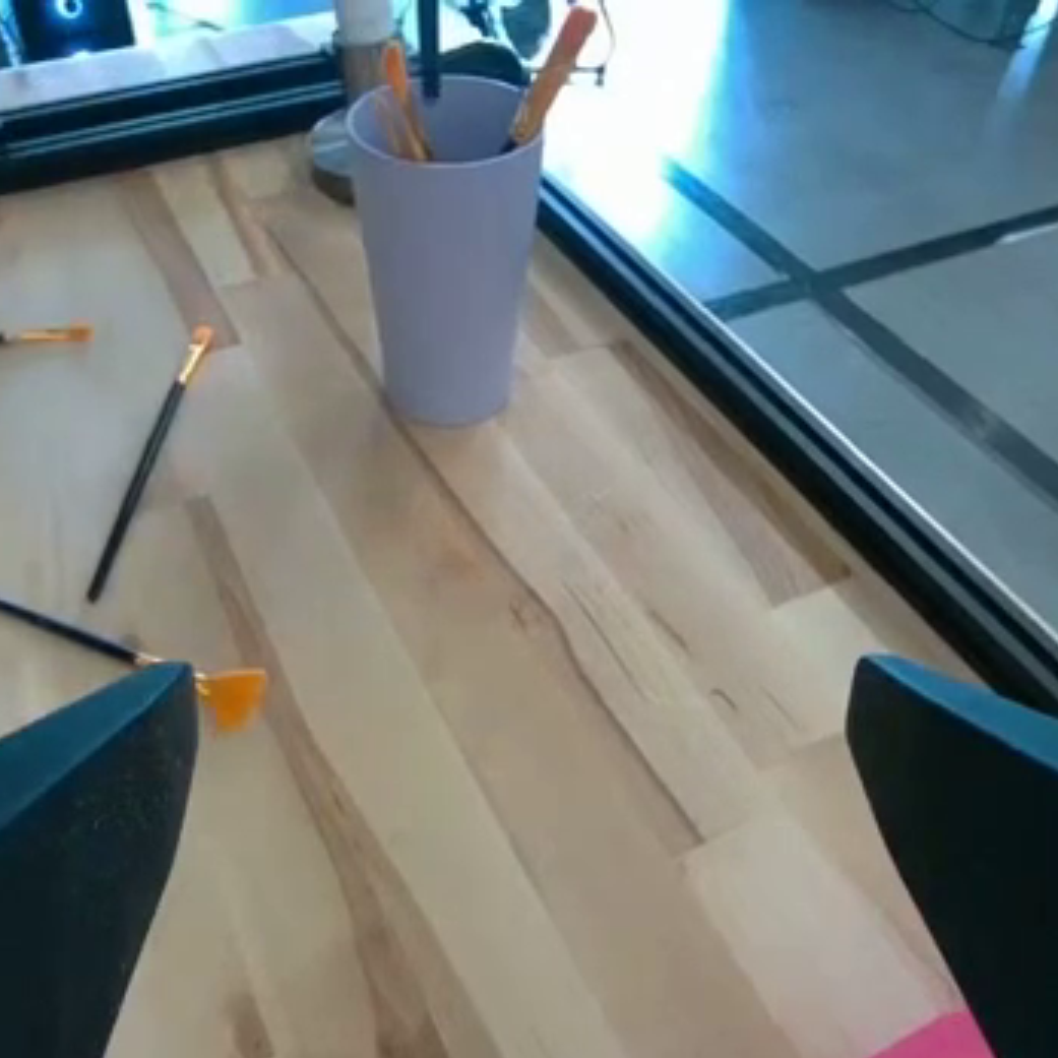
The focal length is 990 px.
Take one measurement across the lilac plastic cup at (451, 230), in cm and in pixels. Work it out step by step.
Actual span ≈ 13.4 cm
Endpoints: (441, 96), (466, 421)
Apparent span = √((466 - 441)² + (421 - 96)²) = 326 px
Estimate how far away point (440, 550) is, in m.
0.401
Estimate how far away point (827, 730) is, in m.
0.344
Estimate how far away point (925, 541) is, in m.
0.383
